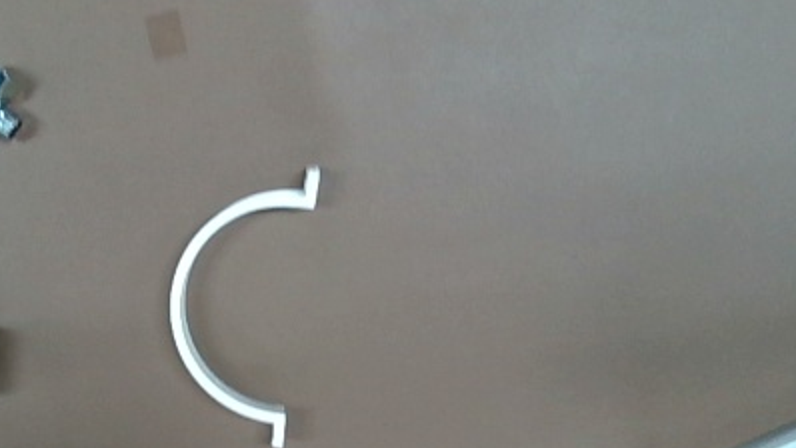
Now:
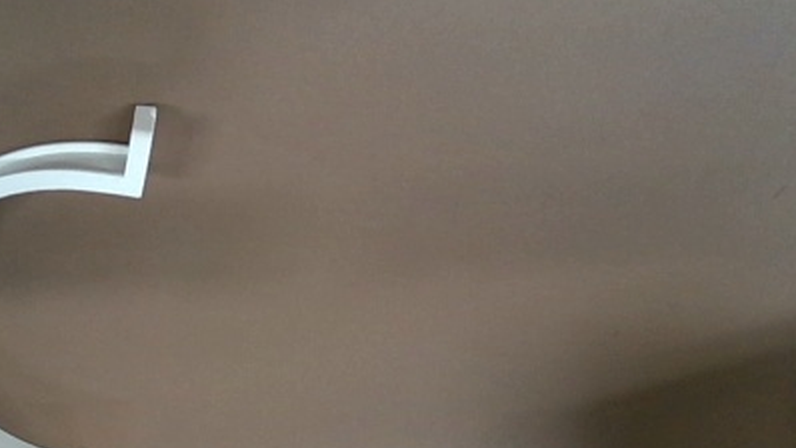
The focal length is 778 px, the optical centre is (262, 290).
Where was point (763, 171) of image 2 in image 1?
[664, 172]
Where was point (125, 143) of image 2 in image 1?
[302, 185]
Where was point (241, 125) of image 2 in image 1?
[362, 174]
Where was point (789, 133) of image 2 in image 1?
[670, 148]
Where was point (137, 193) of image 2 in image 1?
[312, 206]
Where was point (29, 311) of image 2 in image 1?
[248, 299]
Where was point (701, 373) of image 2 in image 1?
[676, 312]
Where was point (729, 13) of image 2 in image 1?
[611, 88]
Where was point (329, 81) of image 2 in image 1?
[405, 146]
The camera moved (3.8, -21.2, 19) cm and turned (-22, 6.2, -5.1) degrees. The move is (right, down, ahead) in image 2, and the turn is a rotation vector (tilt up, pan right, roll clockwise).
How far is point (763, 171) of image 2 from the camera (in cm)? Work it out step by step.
In image 1: (664, 172)
Lens distortion: small
Without the rotation = (664, 172) rotated by (22, -6.2, 5.1) degrees = (630, -115)
Parallax in y = -115 - 171 = -286 px
Pixels from centre = -115 - 290 = -405 px
Depth = (focal length * move down - pixels from centre * move ahead) / parallax = (778 * (-21.2) - (-405) * 19) / (-286) = (-16493.6 - (-7695)) / (-286) = -8798.6 / (-286) = 30.8 cm
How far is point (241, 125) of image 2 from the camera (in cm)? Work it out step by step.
In image 1: (362, 174)
Lens distortion: small
Without the rotation = (362, 174) rotated by (22, -6.2, 5.1) degrees = (310, -157)
Parallax in y = -157 - 125 = -282 px
Pixels from centre = -157 - 290 = -447 px
Depth = (focal length * move down - pixels from centre * move ahead) / parallax = (778 * (-21.2) - (-447) * 19) / (-282) = (-16493.6 - (-8493)) / (-282) = -8000.6 / (-282) = 28.4 cm
